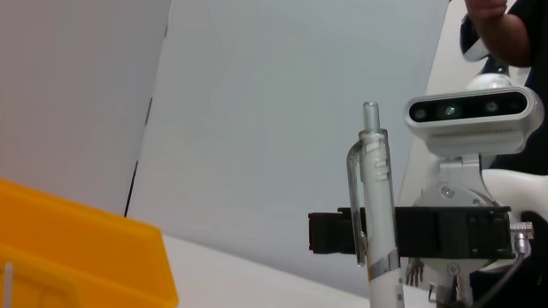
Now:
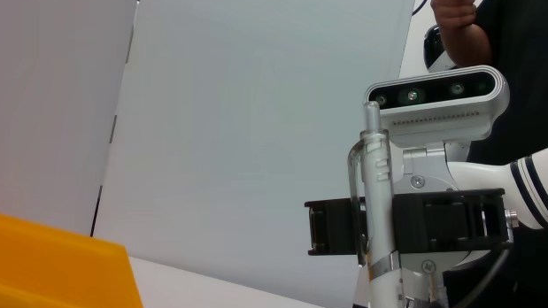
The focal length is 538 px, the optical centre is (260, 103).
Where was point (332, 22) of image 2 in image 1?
[366, 15]
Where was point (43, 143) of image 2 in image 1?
[84, 126]
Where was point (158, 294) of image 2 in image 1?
[188, 272]
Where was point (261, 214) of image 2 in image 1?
[288, 200]
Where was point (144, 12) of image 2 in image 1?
[181, 0]
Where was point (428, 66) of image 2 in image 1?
[464, 52]
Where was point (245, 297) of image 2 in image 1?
[270, 280]
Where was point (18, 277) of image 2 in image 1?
[60, 253]
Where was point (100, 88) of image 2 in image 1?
[137, 73]
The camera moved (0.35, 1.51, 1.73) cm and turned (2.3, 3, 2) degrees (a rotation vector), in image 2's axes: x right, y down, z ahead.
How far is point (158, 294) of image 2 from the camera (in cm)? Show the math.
In image 1: (188, 272)
Lens distortion: small
With the camera's turn undone = (188, 272) rotated by (-2.3, -3, -2) degrees = (164, 301)
Shift in y = 301 - 294 = 7 px, too small to triangulate
Depth ≈ 69.8 cm
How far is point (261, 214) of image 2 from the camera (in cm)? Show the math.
In image 1: (288, 200)
Lens distortion: small
With the camera's turn undone = (288, 200) rotated by (-2.3, -3, -2) degrees = (264, 222)
Shift in y = 222 - 214 = 8 px, too small to triangulate
Depth ≈ 80.1 cm
